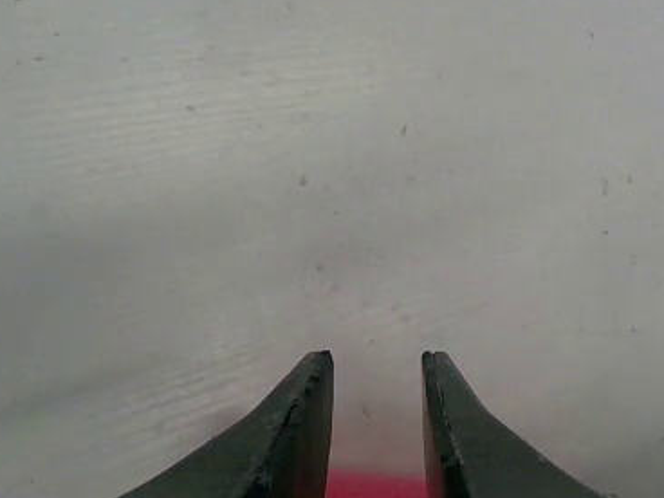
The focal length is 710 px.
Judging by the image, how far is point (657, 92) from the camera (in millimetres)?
308

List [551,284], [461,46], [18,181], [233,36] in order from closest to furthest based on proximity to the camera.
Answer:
[18,181] → [233,36] → [461,46] → [551,284]

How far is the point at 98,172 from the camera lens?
0.23m

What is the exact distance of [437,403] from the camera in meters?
0.11

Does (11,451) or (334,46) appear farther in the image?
(334,46)

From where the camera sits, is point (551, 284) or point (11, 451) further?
point (551, 284)

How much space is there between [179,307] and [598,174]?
184 mm

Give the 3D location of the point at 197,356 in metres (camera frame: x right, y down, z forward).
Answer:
(-0.043, 0.035, 0.238)

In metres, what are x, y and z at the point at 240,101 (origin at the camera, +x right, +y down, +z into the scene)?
(-0.030, -0.049, 0.239)

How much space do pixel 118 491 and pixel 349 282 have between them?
0.10 meters

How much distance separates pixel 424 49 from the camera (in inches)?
10.36

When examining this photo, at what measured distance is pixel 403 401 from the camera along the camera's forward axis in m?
0.27

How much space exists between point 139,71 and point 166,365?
0.09m

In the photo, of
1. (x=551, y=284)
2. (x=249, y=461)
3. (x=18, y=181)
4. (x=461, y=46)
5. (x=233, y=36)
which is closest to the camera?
(x=249, y=461)

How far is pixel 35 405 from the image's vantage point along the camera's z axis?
0.22 metres

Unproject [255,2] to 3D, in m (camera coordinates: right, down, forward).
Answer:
(-0.025, -0.083, 0.239)

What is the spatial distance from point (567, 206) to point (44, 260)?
200mm

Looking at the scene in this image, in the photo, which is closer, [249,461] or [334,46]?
[249,461]

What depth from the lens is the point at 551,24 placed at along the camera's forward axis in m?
0.28

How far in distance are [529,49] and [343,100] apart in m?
0.09

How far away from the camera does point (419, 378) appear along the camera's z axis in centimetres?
26.9

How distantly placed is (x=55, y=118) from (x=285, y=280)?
8.8 cm

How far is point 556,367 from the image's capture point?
0.29 meters
